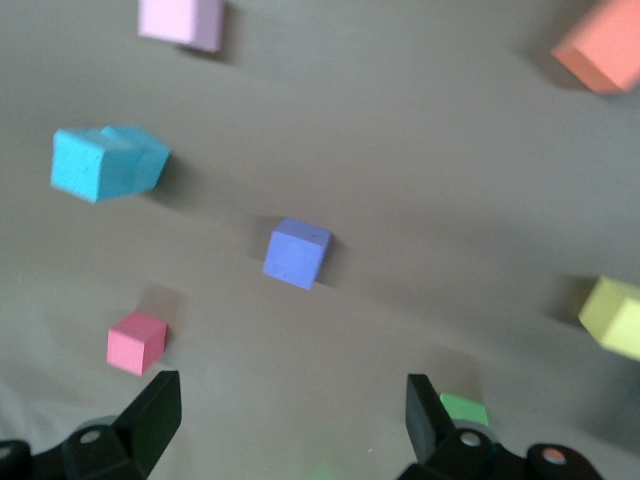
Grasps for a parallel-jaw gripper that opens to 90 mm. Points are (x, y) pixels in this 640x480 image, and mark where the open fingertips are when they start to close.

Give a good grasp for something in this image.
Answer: [[267, 241], [331, 262]]

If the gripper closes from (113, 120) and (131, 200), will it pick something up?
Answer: No

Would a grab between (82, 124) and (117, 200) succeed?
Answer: Yes

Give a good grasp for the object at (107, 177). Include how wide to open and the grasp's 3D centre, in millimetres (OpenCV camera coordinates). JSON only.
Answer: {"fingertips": [[81, 123], [104, 201]], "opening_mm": 90, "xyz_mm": [-265, -90, 442]}

